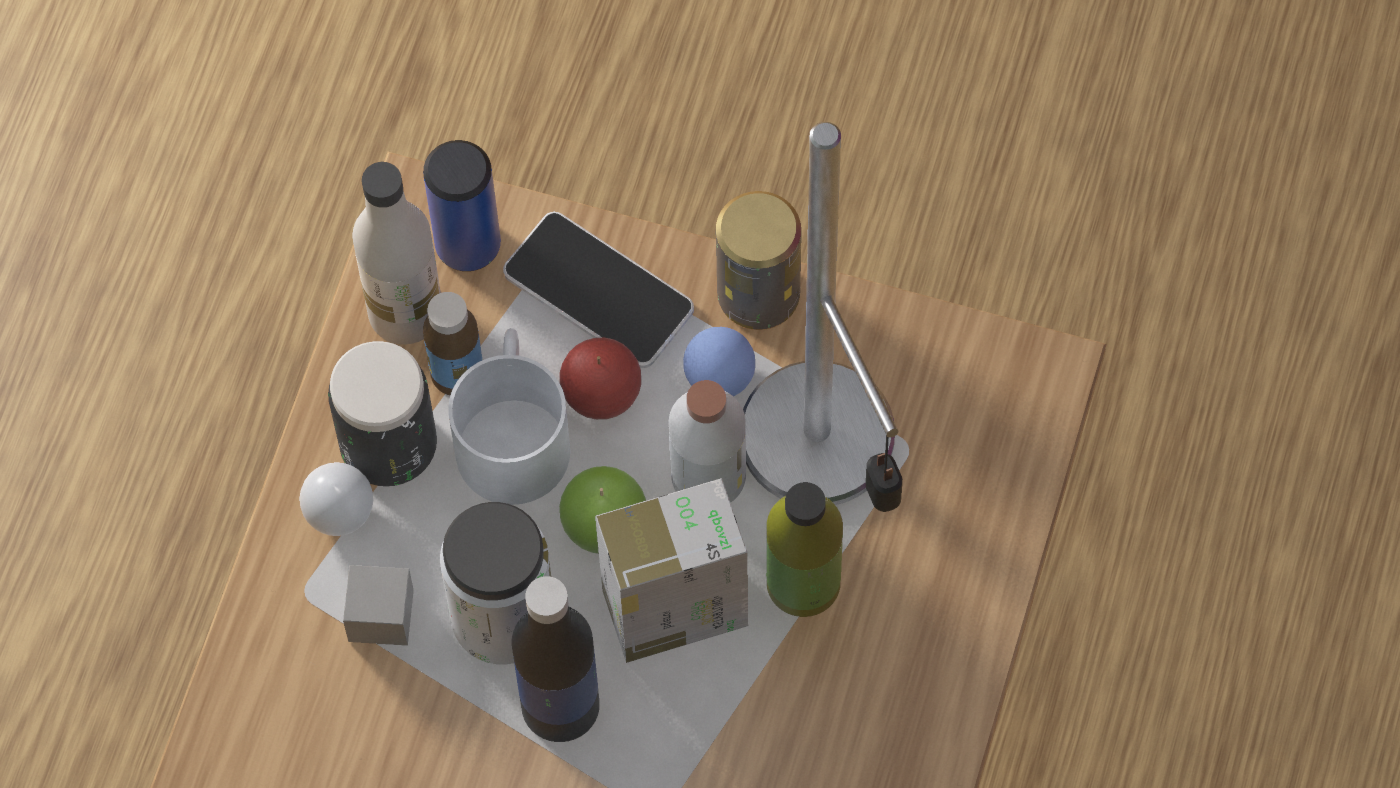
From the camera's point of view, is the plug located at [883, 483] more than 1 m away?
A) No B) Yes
B
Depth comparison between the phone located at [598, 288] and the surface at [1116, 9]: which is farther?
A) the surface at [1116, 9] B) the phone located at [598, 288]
A
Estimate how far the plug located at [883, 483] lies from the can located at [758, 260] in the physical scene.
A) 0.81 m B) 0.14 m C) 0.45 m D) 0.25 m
D
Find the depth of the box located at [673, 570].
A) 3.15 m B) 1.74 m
A
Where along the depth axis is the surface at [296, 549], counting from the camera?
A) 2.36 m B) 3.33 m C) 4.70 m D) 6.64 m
B
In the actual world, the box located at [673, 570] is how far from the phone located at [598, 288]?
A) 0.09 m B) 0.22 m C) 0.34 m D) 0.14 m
C
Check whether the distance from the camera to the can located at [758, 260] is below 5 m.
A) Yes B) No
A
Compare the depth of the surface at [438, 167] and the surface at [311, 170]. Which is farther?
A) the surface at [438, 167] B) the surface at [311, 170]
B
